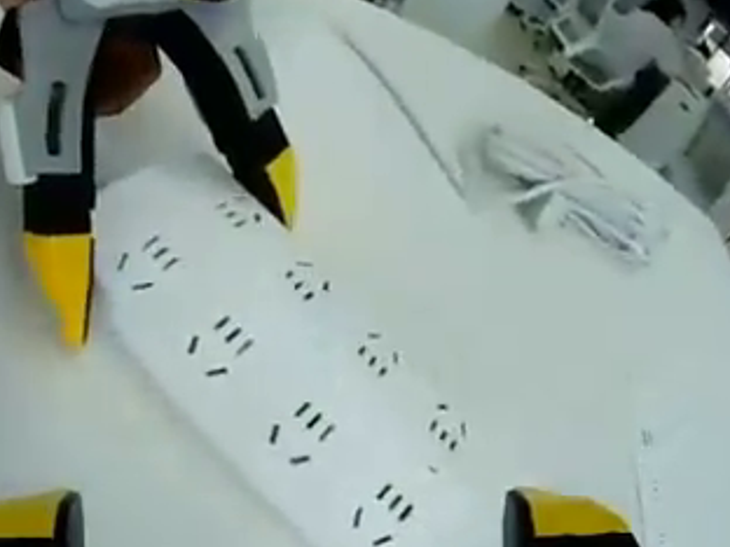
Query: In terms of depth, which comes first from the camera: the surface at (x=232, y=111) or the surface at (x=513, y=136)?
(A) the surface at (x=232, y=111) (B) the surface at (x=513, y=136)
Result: (A) the surface at (x=232, y=111)
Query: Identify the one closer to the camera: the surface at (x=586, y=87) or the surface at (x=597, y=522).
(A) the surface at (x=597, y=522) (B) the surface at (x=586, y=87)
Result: (A) the surface at (x=597, y=522)
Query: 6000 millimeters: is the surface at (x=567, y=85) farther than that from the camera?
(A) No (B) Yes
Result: (A) No
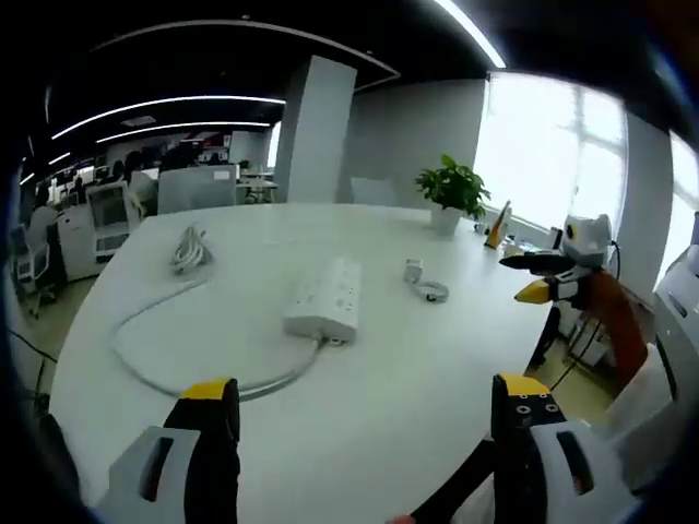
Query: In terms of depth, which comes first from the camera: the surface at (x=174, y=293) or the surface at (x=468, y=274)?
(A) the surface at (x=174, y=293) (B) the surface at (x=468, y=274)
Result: (A) the surface at (x=174, y=293)
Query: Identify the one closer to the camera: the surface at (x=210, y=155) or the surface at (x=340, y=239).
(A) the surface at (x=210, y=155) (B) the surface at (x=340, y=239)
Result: (B) the surface at (x=340, y=239)
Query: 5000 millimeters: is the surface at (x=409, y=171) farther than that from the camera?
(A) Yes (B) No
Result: (B) No
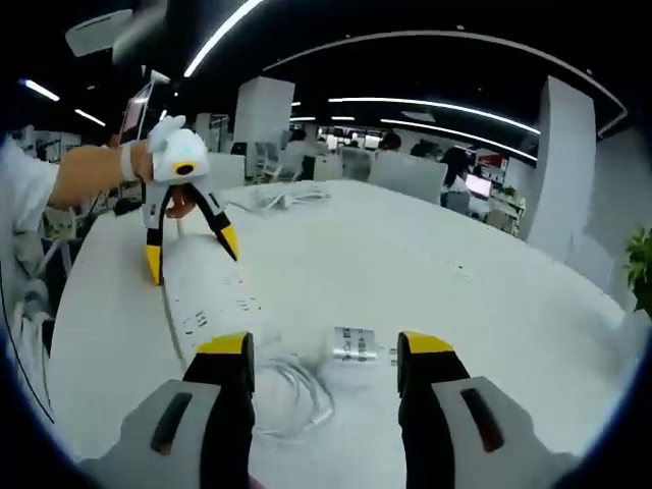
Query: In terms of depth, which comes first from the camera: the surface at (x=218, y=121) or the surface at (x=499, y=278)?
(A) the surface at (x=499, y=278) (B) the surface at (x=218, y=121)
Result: (A) the surface at (x=499, y=278)
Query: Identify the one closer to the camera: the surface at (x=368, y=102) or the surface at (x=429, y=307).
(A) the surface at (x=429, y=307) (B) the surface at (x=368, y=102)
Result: (A) the surface at (x=429, y=307)
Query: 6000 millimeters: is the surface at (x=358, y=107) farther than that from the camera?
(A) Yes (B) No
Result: (B) No
